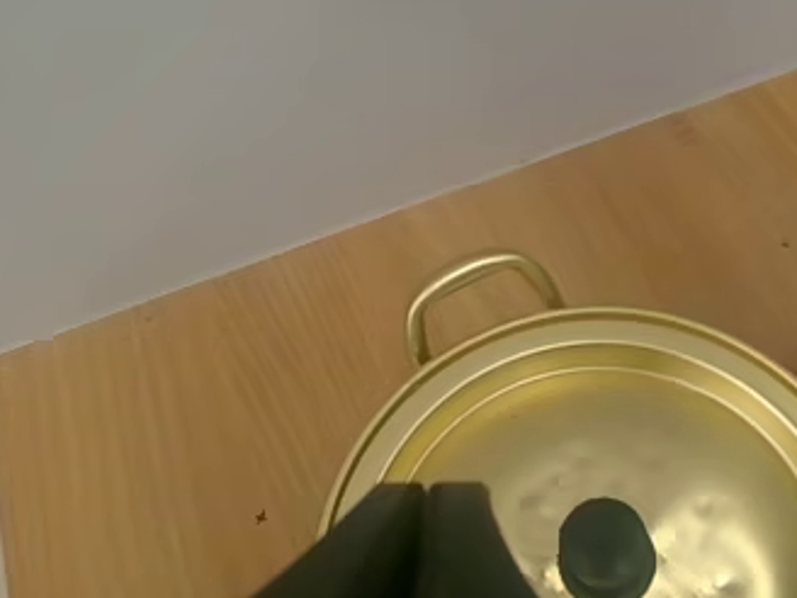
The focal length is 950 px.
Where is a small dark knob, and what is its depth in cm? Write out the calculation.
Pixel: (603, 538)
Edge pixels: (560, 555), (654, 555)
Apparent span = 654 - 560 = 94 px
Physical span ~ 2.5 cm
Depth = focal length * physical span / apparent span = 950 * 2.5 / 94 = 25.3 cm
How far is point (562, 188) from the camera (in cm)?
43.6
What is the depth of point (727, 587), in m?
0.269
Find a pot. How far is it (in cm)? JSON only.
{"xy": [691, 509], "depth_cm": 28.1}
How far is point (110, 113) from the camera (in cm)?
33.0
